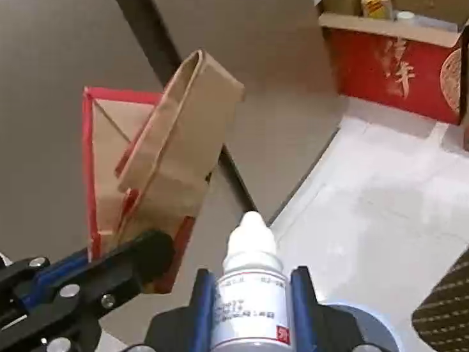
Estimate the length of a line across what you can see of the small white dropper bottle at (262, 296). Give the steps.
Actual size ≈ 2.0 cm
Endpoints: (216, 300), (288, 295)
Size in the image = √((288 − 216)² + (300 − 295)²) = 72 px
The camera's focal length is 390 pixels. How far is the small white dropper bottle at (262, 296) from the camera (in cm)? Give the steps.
Distance = focal length × actual size ÷ size in the image = 390 × 2.0 ÷ 72 = 10.8 cm
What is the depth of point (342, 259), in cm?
93.7
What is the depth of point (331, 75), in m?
1.085
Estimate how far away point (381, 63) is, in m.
1.092
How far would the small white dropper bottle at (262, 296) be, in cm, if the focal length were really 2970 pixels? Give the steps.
Distance = focal length × actual size ÷ size in the image = 2970 × 2.0 ÷ 72 = 82.5 cm
